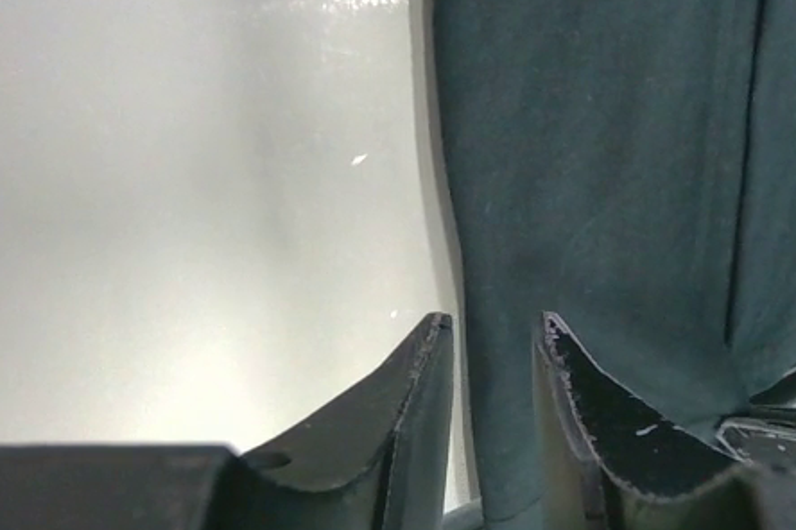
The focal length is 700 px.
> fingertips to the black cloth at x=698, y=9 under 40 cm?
yes
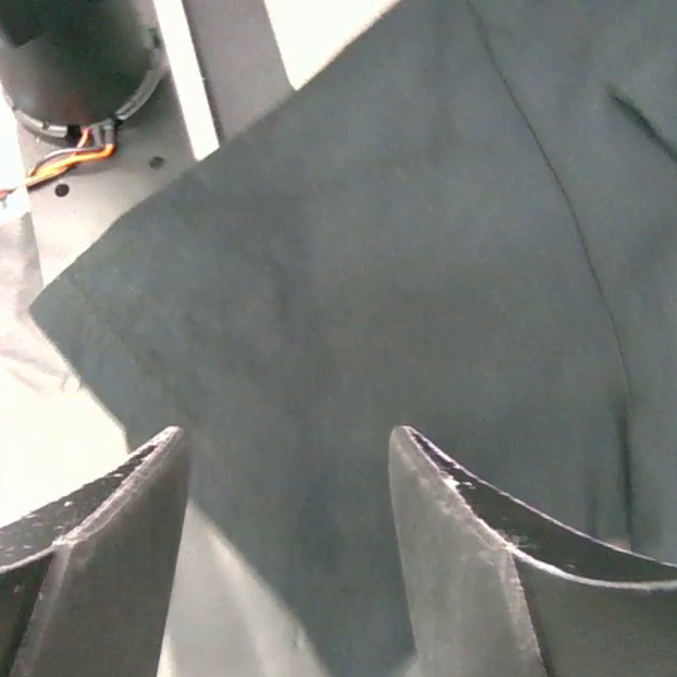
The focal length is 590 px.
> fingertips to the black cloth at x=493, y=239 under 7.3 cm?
no
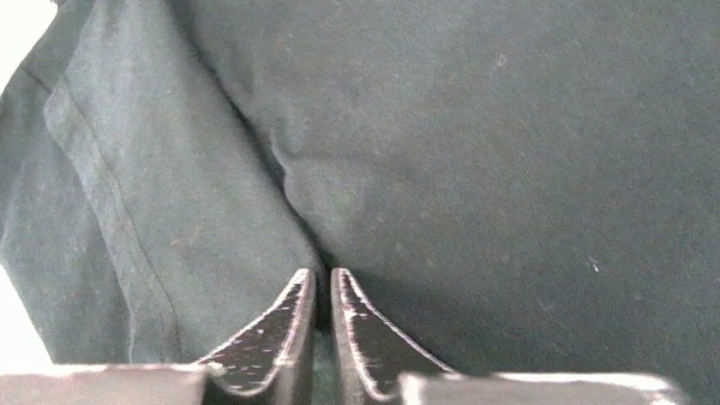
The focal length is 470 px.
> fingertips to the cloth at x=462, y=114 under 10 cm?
yes
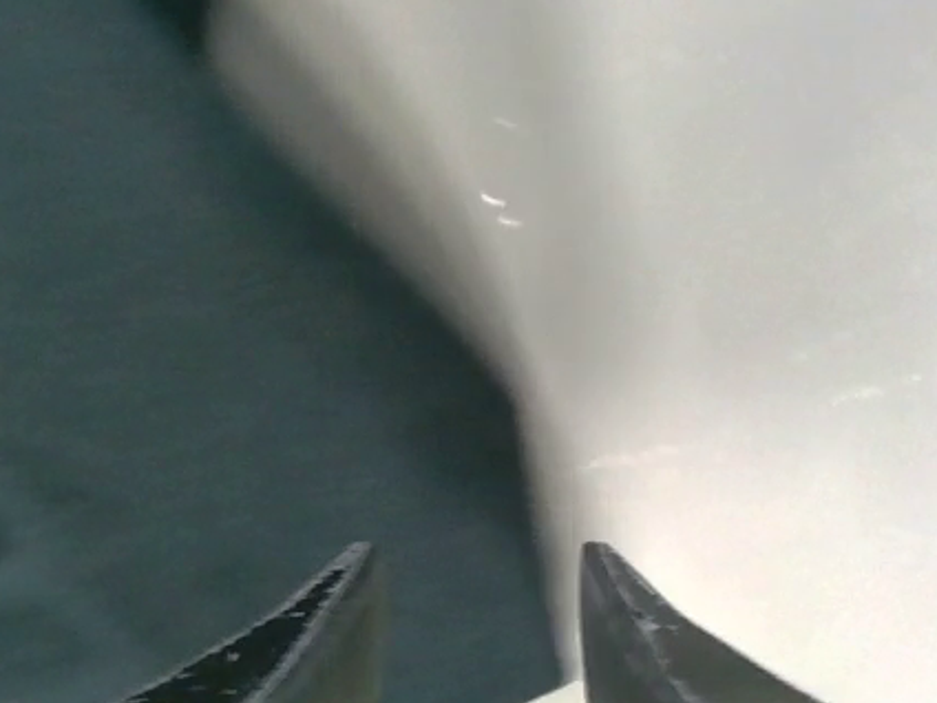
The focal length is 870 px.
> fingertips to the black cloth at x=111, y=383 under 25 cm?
yes
